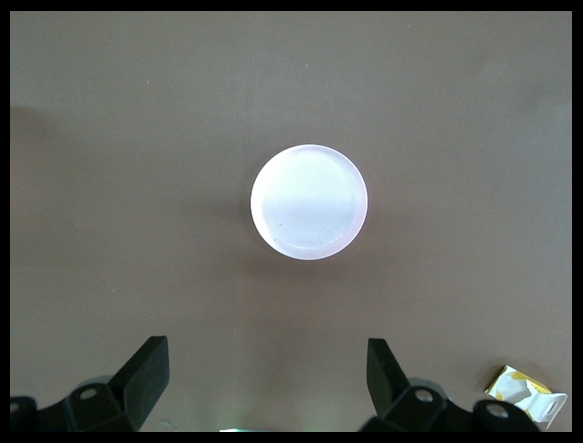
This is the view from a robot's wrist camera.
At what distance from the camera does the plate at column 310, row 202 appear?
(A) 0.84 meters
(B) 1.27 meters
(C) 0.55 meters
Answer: C
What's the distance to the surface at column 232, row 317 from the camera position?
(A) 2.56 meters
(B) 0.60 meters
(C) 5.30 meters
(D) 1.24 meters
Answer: B
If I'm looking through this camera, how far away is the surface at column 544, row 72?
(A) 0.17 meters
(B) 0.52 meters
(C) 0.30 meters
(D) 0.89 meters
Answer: B
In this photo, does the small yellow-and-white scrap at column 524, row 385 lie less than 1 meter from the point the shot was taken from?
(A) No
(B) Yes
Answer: B
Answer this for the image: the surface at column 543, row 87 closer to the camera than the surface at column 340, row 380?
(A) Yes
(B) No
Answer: A
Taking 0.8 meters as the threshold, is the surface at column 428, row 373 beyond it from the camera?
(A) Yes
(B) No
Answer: B
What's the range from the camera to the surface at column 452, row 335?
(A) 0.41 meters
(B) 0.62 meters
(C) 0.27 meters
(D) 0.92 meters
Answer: B
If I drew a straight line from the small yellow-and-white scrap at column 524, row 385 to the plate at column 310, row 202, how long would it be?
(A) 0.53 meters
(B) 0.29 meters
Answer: A
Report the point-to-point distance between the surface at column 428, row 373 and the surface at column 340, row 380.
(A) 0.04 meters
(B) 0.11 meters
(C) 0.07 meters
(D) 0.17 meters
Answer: D
